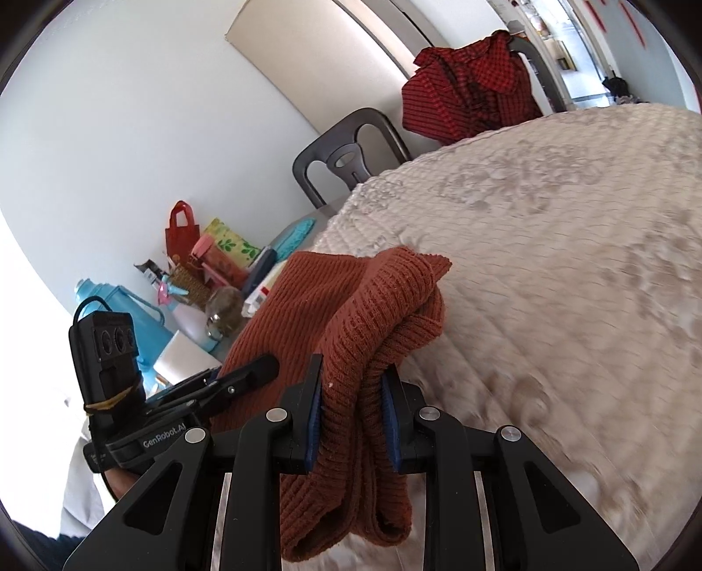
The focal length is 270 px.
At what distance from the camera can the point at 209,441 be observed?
0.066 meters

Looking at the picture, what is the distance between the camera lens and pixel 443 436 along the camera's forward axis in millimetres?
67

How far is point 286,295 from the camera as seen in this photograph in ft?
0.672

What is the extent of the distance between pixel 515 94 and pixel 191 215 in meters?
0.977

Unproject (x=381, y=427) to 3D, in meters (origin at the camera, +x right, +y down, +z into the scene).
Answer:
(0.014, 0.054, 0.101)

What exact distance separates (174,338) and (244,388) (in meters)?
0.337

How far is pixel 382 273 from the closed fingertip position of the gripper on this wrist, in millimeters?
49

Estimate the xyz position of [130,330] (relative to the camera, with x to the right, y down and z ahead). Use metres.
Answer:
(-0.196, 0.032, 0.183)

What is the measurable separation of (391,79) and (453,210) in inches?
32.87

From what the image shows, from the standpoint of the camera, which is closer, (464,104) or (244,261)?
(464,104)

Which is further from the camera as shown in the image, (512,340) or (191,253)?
(191,253)

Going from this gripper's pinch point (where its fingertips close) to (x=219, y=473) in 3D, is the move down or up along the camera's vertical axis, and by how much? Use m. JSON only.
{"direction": "down", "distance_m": 0.020}

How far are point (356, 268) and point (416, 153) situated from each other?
2.394 ft

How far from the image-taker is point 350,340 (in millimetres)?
105

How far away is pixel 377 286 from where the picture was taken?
0.114 metres

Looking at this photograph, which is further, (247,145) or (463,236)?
(247,145)

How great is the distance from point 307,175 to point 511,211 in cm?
79.6

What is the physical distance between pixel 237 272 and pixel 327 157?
457 mm

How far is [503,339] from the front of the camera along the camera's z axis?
15.6cm

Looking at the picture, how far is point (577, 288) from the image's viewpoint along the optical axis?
134mm

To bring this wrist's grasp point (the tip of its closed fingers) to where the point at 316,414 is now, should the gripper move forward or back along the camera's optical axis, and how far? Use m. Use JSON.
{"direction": "back", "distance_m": 0.046}

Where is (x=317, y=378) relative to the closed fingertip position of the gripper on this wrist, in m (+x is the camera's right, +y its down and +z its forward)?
(-0.013, -0.005, -0.029)

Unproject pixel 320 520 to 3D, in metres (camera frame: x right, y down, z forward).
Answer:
(-0.012, 0.099, 0.088)

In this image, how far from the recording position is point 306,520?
86mm

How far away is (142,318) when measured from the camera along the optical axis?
480mm

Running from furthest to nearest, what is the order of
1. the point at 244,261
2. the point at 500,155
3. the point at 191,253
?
the point at 244,261
the point at 191,253
the point at 500,155

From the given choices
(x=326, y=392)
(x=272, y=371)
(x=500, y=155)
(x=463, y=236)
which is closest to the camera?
(x=326, y=392)
